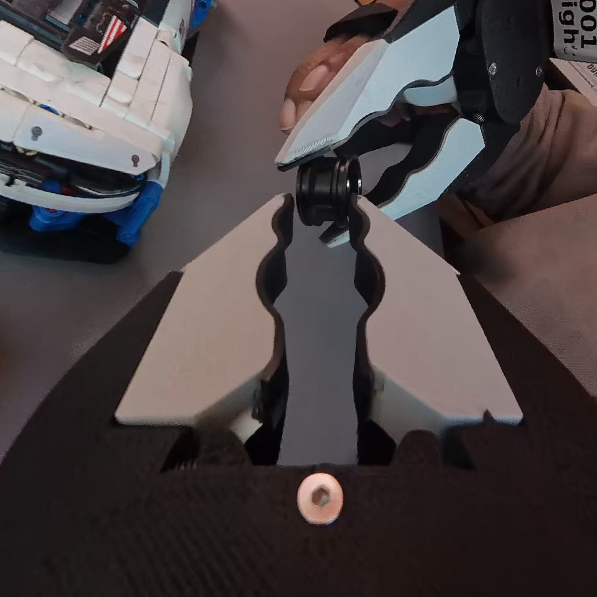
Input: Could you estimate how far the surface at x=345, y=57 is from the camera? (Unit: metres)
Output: 0.158 metres.
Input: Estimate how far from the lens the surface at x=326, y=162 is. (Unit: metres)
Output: 0.148 metres.
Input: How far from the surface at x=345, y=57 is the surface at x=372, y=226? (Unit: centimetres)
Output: 10.0 centimetres.
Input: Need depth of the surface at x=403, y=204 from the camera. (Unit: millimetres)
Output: 172 millimetres.
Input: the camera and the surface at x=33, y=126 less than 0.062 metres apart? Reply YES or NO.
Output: NO.
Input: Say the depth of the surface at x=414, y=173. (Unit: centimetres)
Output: 16.8 centimetres.
